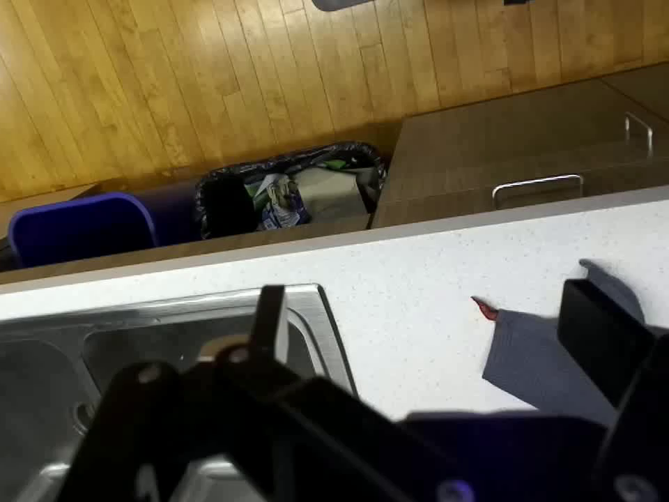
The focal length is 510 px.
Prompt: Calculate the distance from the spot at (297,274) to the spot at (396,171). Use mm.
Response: It's about 454mm.

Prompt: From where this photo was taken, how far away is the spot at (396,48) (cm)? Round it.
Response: 129cm from the camera.

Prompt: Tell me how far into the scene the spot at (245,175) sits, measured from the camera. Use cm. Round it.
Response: Around 111cm.

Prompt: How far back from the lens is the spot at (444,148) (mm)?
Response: Looks like 1044mm.

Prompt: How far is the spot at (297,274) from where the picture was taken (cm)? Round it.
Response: The depth is 60cm.

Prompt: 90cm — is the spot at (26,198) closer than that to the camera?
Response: nope

